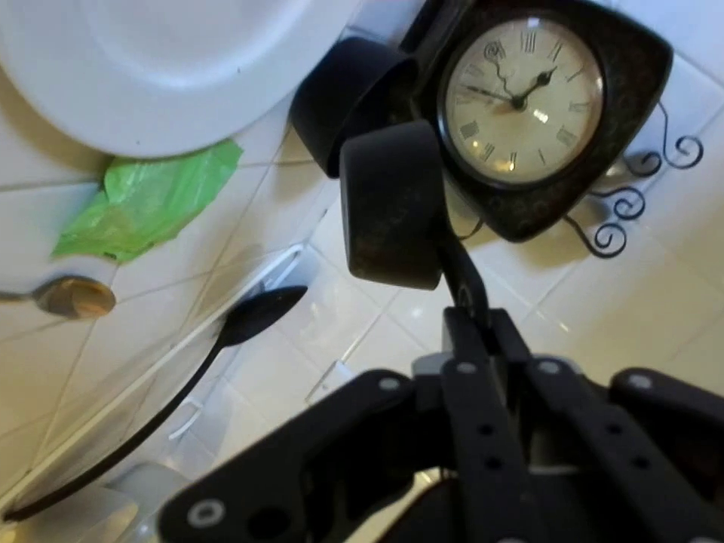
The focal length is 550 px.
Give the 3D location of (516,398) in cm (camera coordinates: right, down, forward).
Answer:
(3.6, 3.0, 12.8)

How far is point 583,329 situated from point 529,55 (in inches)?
9.62

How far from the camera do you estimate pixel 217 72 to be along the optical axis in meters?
0.286

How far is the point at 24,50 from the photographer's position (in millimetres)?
193

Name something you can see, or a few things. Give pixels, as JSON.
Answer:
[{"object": "black pot", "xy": [392, 204]}]

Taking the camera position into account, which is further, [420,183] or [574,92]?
[574,92]

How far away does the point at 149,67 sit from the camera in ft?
0.822

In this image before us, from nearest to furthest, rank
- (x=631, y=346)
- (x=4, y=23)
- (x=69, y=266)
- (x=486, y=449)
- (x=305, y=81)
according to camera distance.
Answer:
(x=486, y=449), (x=4, y=23), (x=69, y=266), (x=305, y=81), (x=631, y=346)

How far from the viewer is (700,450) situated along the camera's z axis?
0.105 meters

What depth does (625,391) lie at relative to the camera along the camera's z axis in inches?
4.54

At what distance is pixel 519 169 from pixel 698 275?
17.2cm

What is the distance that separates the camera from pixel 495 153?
1.496ft

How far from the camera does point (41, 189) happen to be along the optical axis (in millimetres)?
270

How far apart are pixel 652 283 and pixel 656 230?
0.153 feet

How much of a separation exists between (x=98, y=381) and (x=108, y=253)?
176 mm

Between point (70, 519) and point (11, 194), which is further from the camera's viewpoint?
point (70, 519)

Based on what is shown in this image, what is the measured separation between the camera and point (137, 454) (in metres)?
0.678

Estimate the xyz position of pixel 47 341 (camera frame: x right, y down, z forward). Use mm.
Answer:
(-201, 45, 361)
